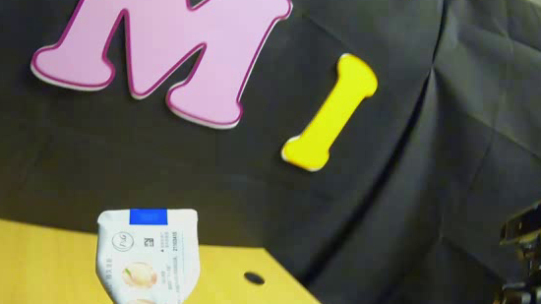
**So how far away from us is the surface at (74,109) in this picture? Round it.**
15 inches

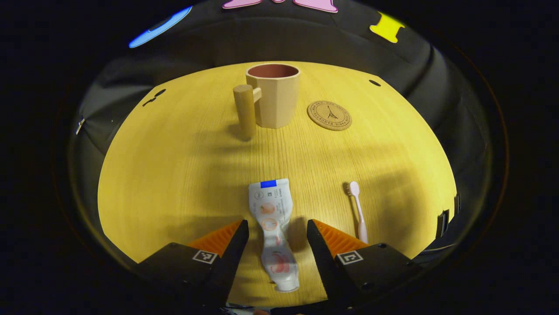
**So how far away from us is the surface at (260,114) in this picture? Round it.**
8 inches

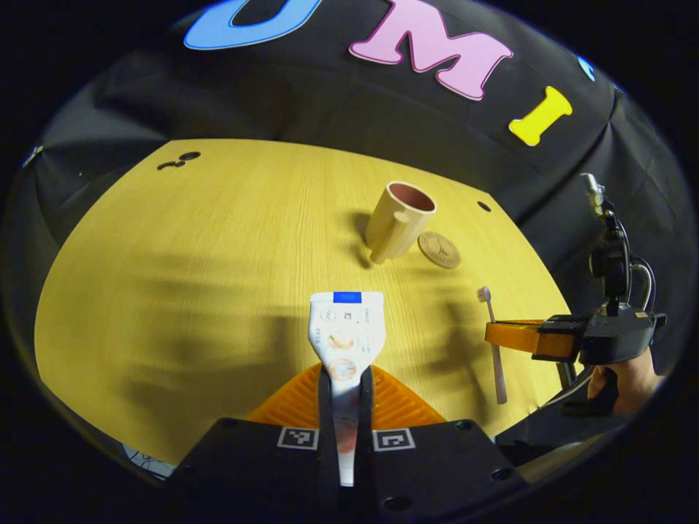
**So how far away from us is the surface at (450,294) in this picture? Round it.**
14 inches

